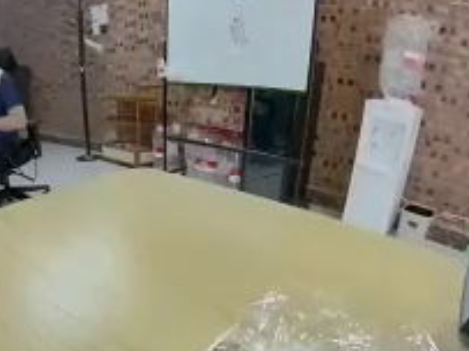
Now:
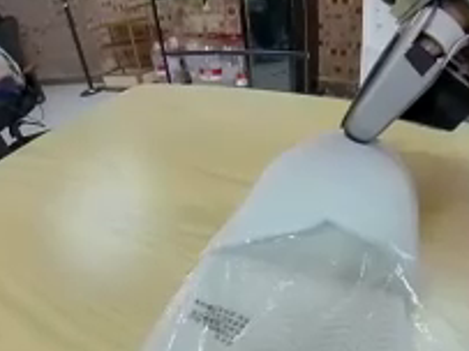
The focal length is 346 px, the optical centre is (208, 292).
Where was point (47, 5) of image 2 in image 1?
[64, 65]
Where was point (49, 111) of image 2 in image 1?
[42, 169]
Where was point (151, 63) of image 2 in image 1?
[150, 143]
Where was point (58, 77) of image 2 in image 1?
[59, 136]
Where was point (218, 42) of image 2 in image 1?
[218, 137]
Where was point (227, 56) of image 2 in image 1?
[225, 151]
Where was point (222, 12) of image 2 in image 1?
[228, 109]
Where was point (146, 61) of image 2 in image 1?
[147, 140]
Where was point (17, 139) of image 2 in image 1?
[4, 188]
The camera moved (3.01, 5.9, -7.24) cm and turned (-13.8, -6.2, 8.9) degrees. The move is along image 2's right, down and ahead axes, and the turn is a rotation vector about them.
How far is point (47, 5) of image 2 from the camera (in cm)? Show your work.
In image 1: (64, 65)
Lens distortion: too large to triangulate
Depth ~ 322.0 cm
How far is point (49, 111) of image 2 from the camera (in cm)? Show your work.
In image 1: (42, 169)
Lens distortion: too large to triangulate
Depth ~ 314.2 cm
